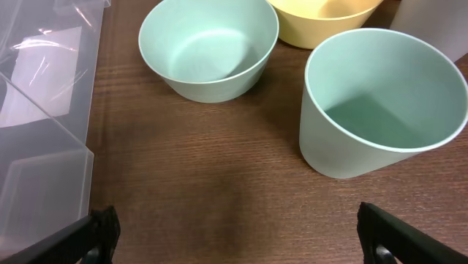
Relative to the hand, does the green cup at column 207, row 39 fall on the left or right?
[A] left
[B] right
[A]

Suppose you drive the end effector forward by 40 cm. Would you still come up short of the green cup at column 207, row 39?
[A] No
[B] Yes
[A]

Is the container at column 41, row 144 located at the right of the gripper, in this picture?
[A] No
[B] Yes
[A]

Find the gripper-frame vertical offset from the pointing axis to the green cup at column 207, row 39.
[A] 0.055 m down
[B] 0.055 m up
[B]

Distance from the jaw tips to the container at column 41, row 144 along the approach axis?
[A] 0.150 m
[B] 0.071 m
[B]

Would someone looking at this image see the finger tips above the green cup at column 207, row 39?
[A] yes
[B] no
[B]

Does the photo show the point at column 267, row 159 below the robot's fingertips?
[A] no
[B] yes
[A]

